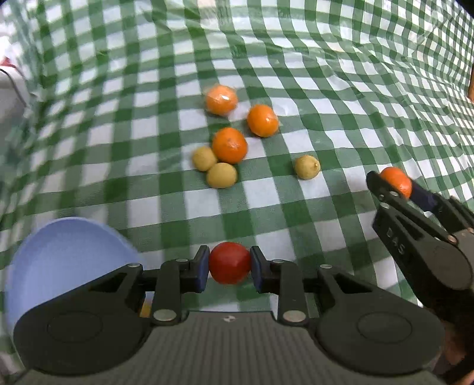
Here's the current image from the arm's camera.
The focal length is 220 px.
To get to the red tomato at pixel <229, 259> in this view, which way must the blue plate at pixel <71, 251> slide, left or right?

Right.

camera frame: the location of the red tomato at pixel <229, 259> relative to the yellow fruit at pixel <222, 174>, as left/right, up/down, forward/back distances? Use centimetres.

Right: 0.7 cm / down: 6.1 cm / back: 8.0 cm.

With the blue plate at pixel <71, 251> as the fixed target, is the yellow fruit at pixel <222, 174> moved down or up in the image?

Down.

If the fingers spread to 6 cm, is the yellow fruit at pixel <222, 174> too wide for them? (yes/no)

No.

